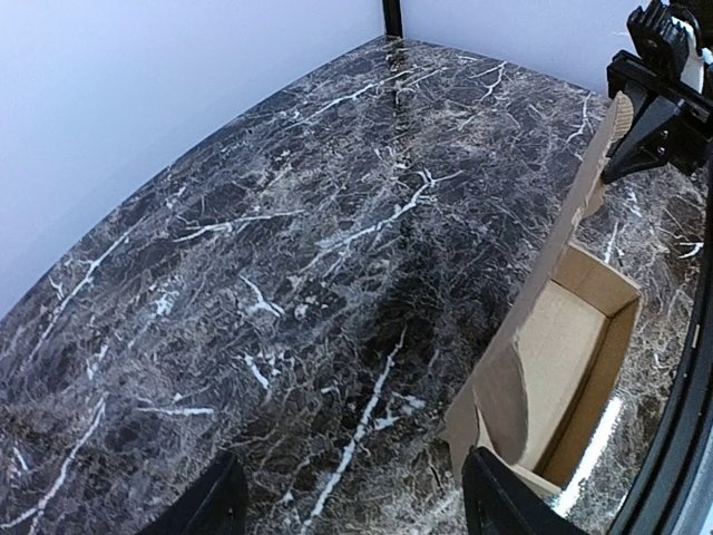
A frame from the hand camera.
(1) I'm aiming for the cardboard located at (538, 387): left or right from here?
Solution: Right.
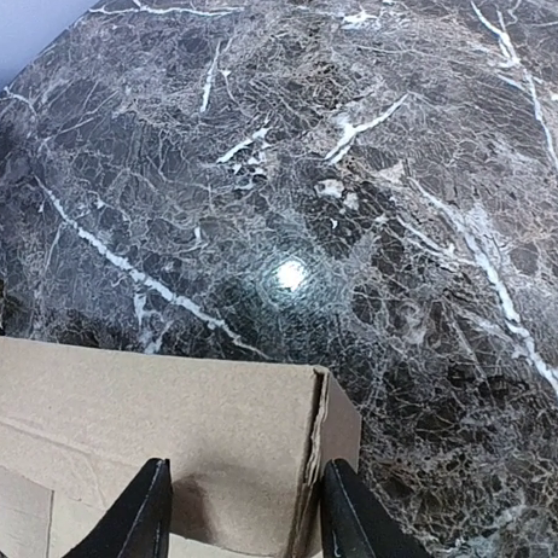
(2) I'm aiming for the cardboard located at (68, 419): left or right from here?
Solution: Left.
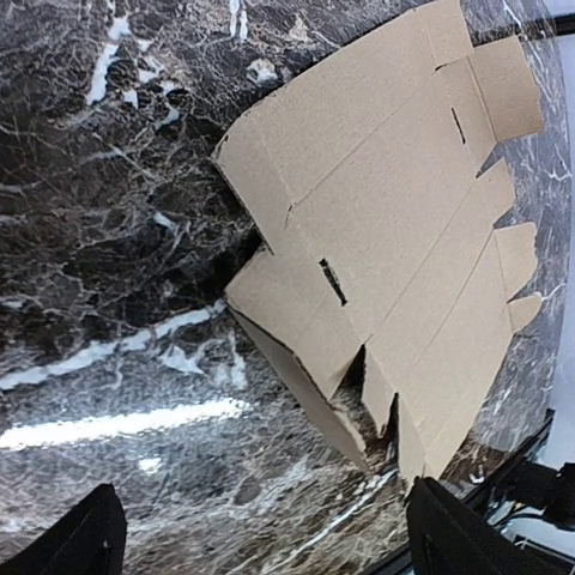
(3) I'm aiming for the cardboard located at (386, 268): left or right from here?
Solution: Right.
